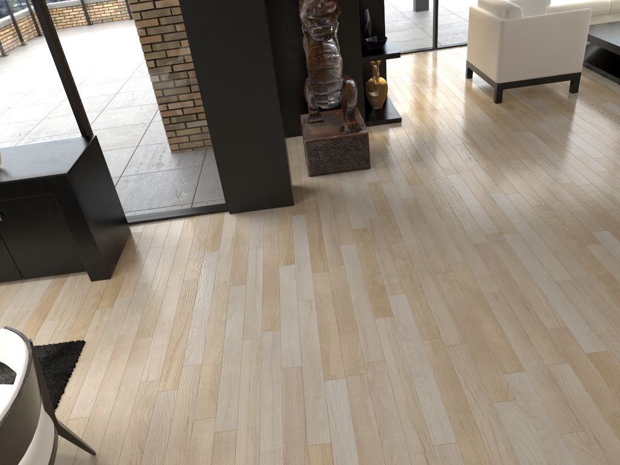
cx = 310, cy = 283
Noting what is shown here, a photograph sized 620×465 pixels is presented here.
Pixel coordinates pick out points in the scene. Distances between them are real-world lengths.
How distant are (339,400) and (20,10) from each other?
3.00 meters

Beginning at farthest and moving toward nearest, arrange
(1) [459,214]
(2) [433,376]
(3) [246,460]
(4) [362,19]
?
(4) [362,19] > (1) [459,214] > (2) [433,376] > (3) [246,460]

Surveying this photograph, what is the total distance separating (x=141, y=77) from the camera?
350cm

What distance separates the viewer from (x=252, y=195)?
392 cm

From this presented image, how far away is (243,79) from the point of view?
3.45 meters

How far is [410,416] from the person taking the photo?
2275 mm

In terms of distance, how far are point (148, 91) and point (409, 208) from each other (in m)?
1.93

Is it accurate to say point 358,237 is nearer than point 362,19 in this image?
Yes

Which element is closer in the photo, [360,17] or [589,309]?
[589,309]

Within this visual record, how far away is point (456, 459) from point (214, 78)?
2.69 metres

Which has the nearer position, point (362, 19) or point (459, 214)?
point (459, 214)

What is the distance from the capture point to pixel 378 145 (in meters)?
4.74

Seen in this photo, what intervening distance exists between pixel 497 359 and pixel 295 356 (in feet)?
3.16

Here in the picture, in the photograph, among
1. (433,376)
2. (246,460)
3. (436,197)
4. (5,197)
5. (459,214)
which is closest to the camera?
(246,460)

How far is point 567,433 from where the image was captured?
2116 millimetres

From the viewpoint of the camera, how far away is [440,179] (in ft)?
13.3

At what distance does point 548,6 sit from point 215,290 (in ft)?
18.2

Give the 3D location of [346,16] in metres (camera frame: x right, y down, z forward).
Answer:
(0.31, -2.29, 4.58)

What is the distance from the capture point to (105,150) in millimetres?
3764

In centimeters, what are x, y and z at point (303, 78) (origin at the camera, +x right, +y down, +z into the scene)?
(-6, -187, 486)

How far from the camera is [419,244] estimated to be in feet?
11.0

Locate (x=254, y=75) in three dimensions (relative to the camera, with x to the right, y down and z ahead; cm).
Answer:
(-36, -134, 344)

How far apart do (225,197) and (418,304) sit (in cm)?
180
